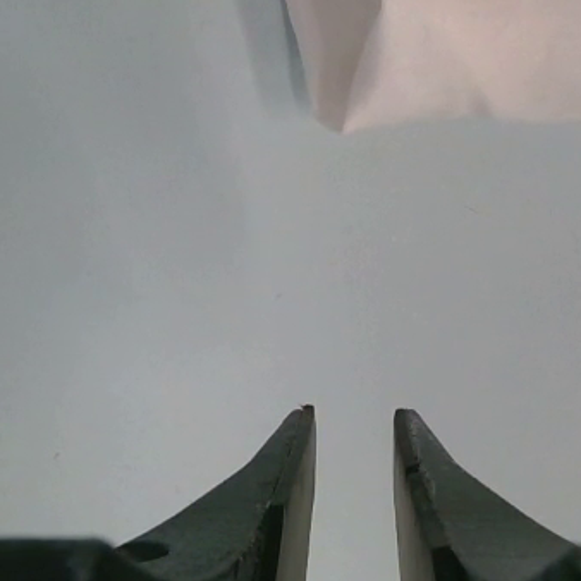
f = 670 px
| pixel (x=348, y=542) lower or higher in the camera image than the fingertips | lower |
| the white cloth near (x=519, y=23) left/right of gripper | right |
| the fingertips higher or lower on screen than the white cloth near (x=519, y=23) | lower |
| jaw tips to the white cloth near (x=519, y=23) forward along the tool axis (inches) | 4.4 |
